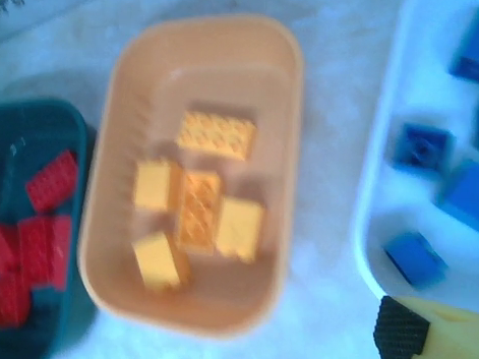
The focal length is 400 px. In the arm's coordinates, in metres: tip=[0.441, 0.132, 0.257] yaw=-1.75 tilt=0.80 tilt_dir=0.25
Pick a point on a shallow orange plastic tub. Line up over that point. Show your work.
Shallow orange plastic tub: at (230, 65)
Going straight down, the gripper lands at: (310, 286)
Error right in the image ≈ -0.054 m
Error up in the image ≈ 0.198 m
Image right, in the arm's axes = (cos(yaw), sin(yaw)) = (cos(-1.75), sin(-1.75)) = (-0.178, -0.984)
Image up, in the arm's axes = (-sin(yaw), cos(yaw)) = (0.984, -0.178)
Move = error right * image right + error up * image up = -0.054 * (-0.178, -0.984) + 0.198 * (0.984, -0.178) = (0.204, 0.018) m
New position = tip + move = (0.441, 0.132) + (0.204, 0.018) = (0.645, 0.150) m
Length of the move = sqrt(0.204^2 + 0.018^2) = 0.205 m
Lined up before moving (within 0.02 m)? 0.205 >= 0.02, so no
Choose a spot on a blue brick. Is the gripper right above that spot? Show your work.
Blue brick: at (411, 253)
Going straight down, the gripper lands at: (310, 286)
Error right in the image ≈ 0.070 m
Error up in the image ≈ 0.021 m
Image right, in the arm's axes = (cos(yaw), sin(yaw)) = (cos(-1.75), sin(-1.75)) = (-0.178, -0.984)
Image up, in the arm's axes = (-sin(yaw), cos(yaw)) = (0.984, -0.178)
Move = error right * image right + error up * image up = 0.070 * (-0.178, -0.984) + 0.021 * (0.984, -0.178) = (0.008, -0.073) m
New position = tip + move = (0.441, 0.132) + (0.008, -0.073) = (0.449, 0.059) m
Length of the move = sqrt(0.008^2 + (-0.073)^2) = 0.073 m
Lined up (within 0.02 m)? 0.073 >= 0.02, so no
